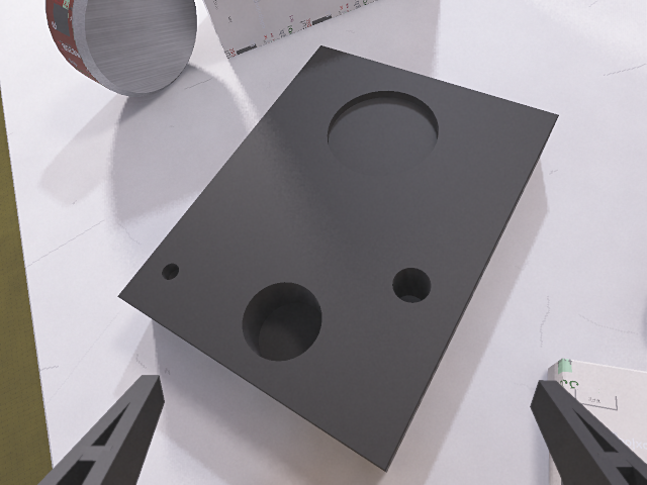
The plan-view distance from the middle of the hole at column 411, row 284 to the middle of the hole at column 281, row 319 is 55 millimetres.
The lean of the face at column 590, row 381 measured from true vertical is 90°.
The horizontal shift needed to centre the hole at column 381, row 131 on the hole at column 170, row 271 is 120 millimetres.
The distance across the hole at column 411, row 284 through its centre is 15 millimetres.
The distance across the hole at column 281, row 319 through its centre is 33 millimetres.
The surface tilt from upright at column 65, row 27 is 31°.
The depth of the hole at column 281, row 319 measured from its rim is 25 millimetres.
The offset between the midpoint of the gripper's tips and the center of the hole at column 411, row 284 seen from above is 54 millimetres.
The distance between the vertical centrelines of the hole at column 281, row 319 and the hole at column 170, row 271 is 58 millimetres.
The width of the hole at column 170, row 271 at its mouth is 8 millimetres.
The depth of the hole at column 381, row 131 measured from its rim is 5 millimetres.
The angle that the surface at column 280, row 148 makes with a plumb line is 90°.
